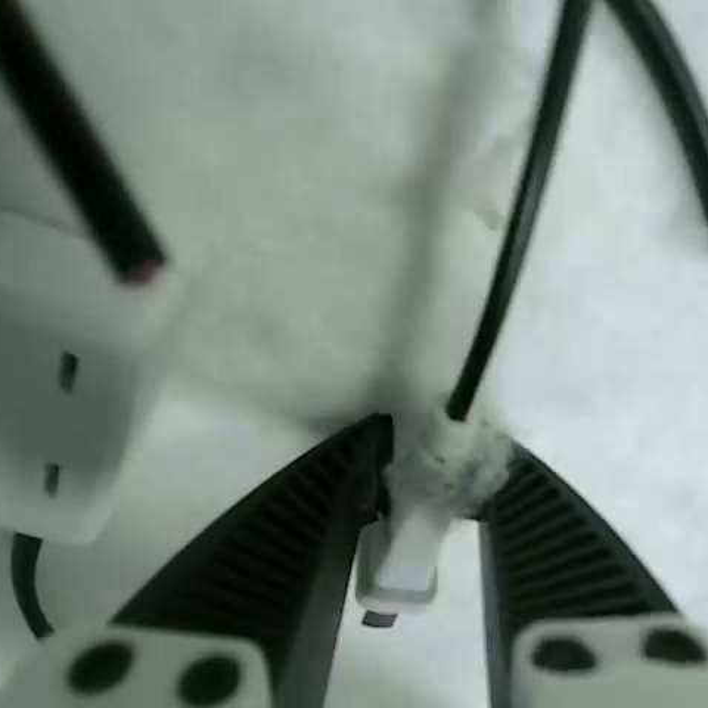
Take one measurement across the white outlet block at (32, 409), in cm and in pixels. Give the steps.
Actual span ≈ 5.0 cm
Opposite edges: (3, 526), (77, 236)
Span in the image = √((77 - 3)² + (526 - 236)²) = 299 px
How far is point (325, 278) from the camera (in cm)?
10.7
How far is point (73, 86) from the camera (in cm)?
9.1
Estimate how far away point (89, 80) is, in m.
0.091
